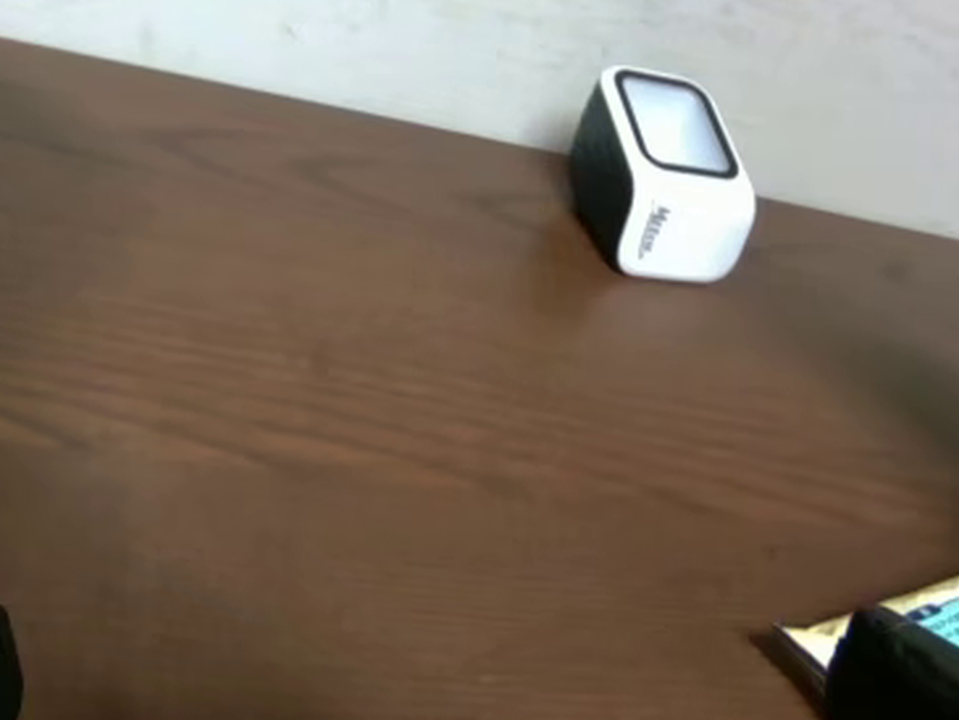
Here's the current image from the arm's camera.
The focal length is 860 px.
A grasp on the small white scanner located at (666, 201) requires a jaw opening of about 11.3 centimeters.
